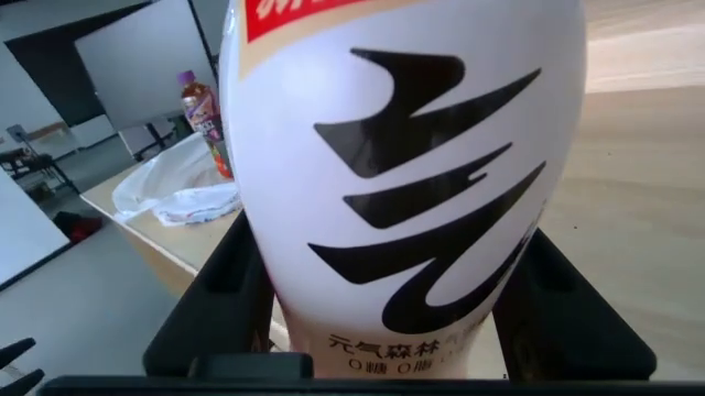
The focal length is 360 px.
- For pixel [335, 156] and pixel [65, 360], which is farther from the camera?
- Pixel [65, 360].
- How far is pixel [297, 361] from where the picture was taken? In cm, please. Roughly is fine.
- Around 6 centimeters.
- Compare the depth of pixel [243, 252] and pixel [458, 124]; which is closer to the camera?
- Pixel [458, 124].
- How much distance separates the camera from pixel [404, 222]? In cm, please. Roughly is fine.
- Around 6 centimeters.
- how far away is pixel [487, 143] from the camera in this shot
In cm, please. Roughly is fine.
- Around 6 centimeters.
- Straight-line distance, pixel [335, 156] to pixel [65, 360]? In cm, please. Roughly is fine.
- Around 231 centimeters.
